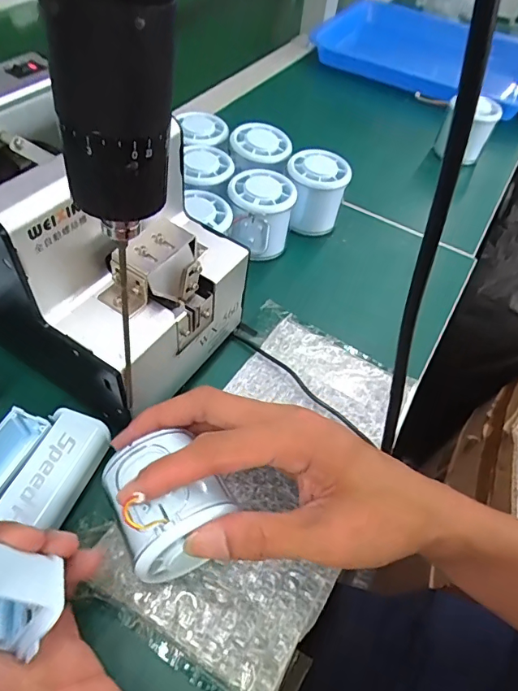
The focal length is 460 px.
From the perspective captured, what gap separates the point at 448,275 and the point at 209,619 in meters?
0.377

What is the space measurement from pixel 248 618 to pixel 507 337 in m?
0.607

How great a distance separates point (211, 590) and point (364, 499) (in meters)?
0.101

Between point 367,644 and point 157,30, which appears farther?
point 367,644

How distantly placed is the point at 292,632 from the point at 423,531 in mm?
88

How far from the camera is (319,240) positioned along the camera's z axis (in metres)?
0.443

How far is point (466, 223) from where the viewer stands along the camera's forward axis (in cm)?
54.6

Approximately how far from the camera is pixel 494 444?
64.1 cm

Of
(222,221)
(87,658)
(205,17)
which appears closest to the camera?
(87,658)

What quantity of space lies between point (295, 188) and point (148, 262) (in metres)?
0.186

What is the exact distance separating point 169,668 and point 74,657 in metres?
0.053

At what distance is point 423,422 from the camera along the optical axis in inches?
37.62

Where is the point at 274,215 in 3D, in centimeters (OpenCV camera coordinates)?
(1.2, -10.5, 37.1)

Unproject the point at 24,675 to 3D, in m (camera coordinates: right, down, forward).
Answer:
(-0.089, 0.125, 0.175)

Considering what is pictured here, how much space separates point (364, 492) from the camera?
0.215 metres

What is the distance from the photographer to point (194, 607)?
0.791ft

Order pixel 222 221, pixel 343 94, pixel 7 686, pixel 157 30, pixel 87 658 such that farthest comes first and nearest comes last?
pixel 343 94, pixel 222 221, pixel 87 658, pixel 7 686, pixel 157 30

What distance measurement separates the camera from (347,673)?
0.382 m

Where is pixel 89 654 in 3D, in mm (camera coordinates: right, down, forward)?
(-76, 138, 206)

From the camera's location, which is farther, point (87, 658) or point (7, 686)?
point (87, 658)

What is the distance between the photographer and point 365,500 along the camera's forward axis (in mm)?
213

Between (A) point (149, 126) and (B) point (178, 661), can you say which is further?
(B) point (178, 661)

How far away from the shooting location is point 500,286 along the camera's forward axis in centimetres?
65.4
